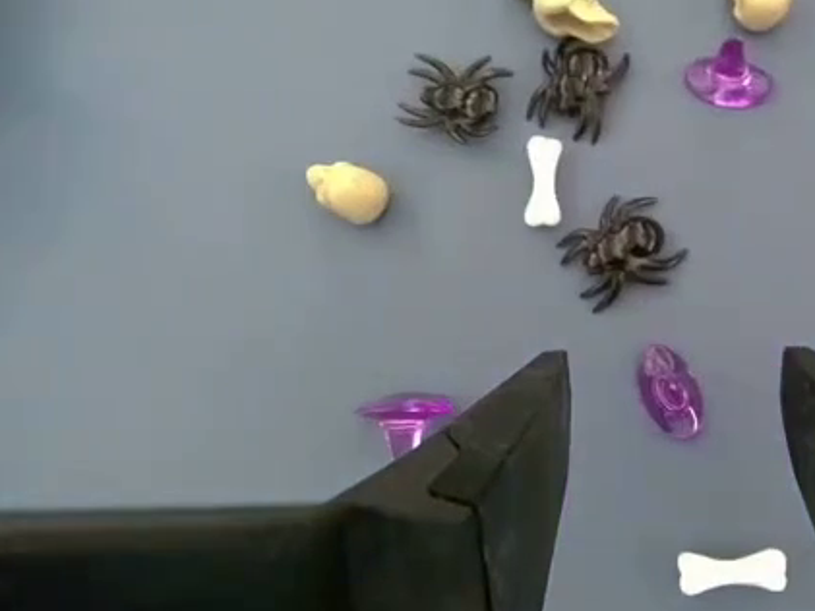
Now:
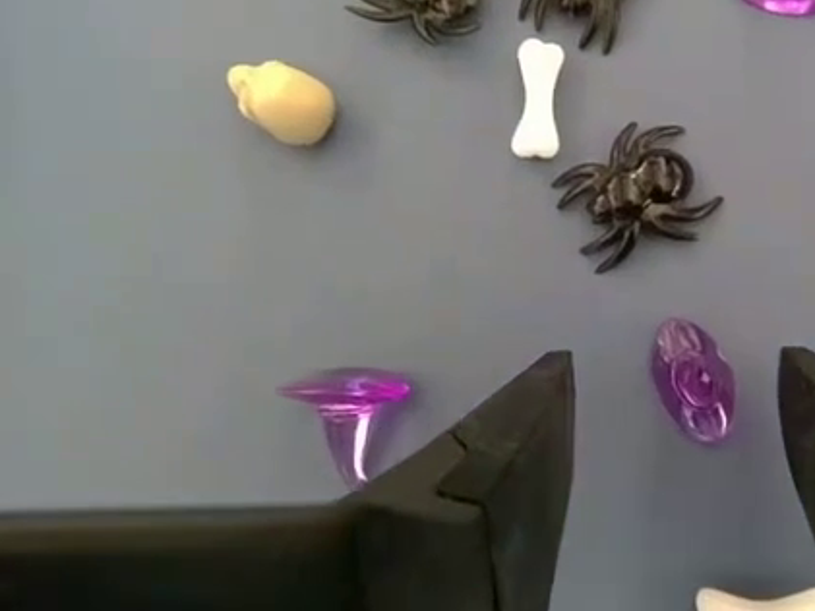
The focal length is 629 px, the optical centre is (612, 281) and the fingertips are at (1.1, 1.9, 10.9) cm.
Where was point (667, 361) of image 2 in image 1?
[649, 377]
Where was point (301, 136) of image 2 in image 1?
[363, 217]
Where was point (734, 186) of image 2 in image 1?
[698, 242]
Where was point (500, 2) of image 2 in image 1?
[511, 108]
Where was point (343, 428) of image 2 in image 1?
[403, 439]
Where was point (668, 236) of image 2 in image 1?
[646, 282]
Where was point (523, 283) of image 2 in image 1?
[535, 322]
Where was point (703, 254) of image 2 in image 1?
[676, 295]
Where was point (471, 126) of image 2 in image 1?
[492, 204]
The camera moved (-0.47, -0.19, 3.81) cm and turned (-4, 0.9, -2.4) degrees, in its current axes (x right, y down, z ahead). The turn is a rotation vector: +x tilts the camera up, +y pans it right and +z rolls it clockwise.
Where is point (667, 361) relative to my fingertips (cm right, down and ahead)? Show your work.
Match in image 1: (649, 377)
Lens distortion: small
Corrected for the turn = (649, 377) rotated by (4, -0.9, 2.4) degrees = (636, 334)
Disparity in x = 636 − 667 = -31 px
Pixels from centre = 636 − 612 = 24 px
Depth = (focal length × move right − pixels from centre × move ahead) / disparity = (629 × (-0.47) − 24 × 3.81) / (-31) = (-295.63 − 91.44) / (-31) = -387.07 / (-31) = 12.5 cm
Right of the camera = (x − centre x) × depth / focal length = (667 − 612) × 12.5 / 629 = 1.1 cm
Down from the camera = (y − centre y) × depth / focal length = (361 − 281) × 12.5 / 629 = 1.6 cm
Offset = (right, down, depth) − fingertips = (1.1, 1.6, 12.5) − (1.1, 1.9, 10.9) = (0.0, -0.3, 1.6) cm
Is that point where the fingertips would close? no
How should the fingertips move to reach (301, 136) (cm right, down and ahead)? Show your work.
Match in image 1: (363, 217)
Lens distortion: small
Corrected for the turn = (363, 217) rotated by (4, -0.9, 2.4) degrees = (353, 161)
Disparity in x = 353 − 301 = 52 px
Pixels from centre = 353 − 612 = -259 px
Depth = (focal length × move right − pixels from centre × move ahead) / disparity = (629 × (-0.47) − (-259) × 3.81) / 52 = (-295.63 − (-986.79)) / 52 = 691.16 / 52 = 13.3 cm
Right of the camera = (x − centre x) × depth / focal length = (301 − 612) × 13.3 / 629 = -6.6 cm
Down from the camera = (y − centre y) × depth / focal length = (136 − 281) × 13.3 / 629 = -3.1 cm
Offset = (right, down, depth) − fingertips = (-6.6, -3.1, 13.3) − (1.1, 1.9, 10.9) = (-7.7, -5.0, 2.4) cm
Is that point where the fingertips would close? no
